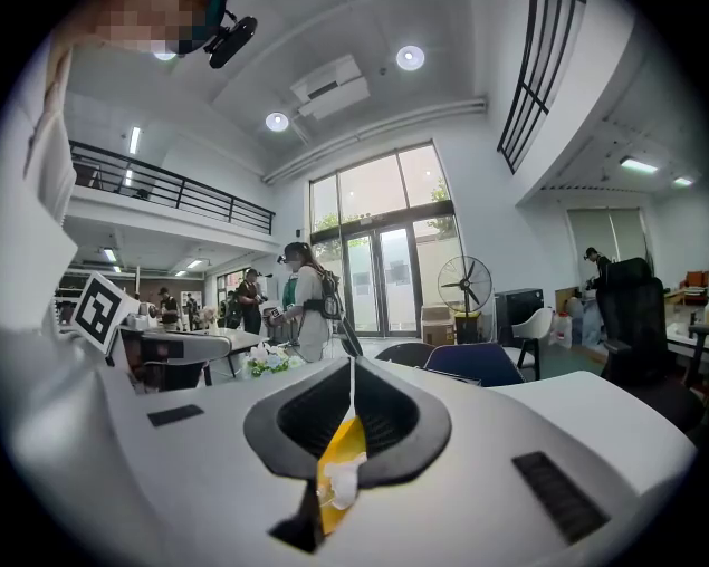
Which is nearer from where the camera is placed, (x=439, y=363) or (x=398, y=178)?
(x=439, y=363)

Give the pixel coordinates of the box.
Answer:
[338,445]

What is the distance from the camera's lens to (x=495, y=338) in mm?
1744

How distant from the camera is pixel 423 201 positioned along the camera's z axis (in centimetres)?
270.1

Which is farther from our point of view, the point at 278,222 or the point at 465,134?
the point at 278,222

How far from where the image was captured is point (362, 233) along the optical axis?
3.180 m

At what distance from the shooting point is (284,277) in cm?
368.3

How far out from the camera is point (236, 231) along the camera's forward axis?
2.921 m

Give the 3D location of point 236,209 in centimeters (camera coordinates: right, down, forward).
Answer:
(-259.0, -159.2, 305.4)

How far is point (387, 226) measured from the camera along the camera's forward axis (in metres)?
2.945

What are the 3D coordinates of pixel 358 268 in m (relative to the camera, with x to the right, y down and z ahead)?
(0.085, -0.288, 3.197)

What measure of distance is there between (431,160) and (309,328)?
356.2 cm

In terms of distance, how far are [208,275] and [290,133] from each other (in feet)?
17.914

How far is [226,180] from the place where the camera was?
2.755 meters

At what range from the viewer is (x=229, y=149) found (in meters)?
2.613

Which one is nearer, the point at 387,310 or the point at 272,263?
the point at 387,310

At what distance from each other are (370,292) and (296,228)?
217.4cm

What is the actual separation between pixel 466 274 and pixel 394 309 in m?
1.319
